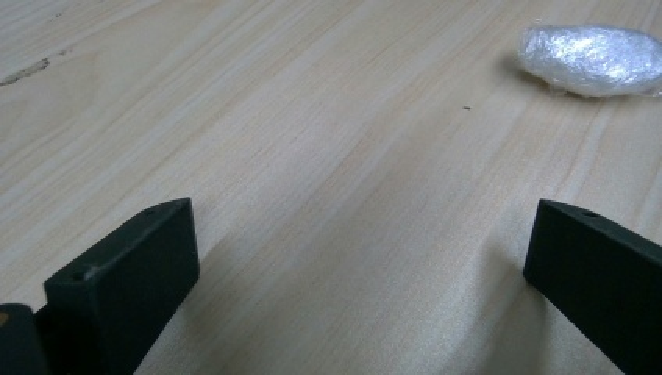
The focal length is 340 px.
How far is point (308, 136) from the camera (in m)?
0.119
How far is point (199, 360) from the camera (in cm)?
8.8
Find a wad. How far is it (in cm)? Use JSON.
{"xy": [594, 61], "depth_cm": 11.6}
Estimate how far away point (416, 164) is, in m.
0.114
